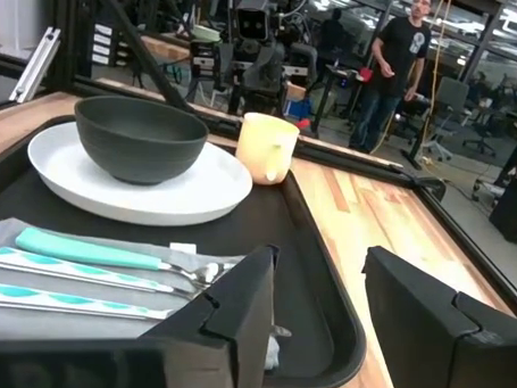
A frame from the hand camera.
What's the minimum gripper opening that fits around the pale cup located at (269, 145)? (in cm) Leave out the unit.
8.3
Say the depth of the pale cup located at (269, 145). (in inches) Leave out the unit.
20.8
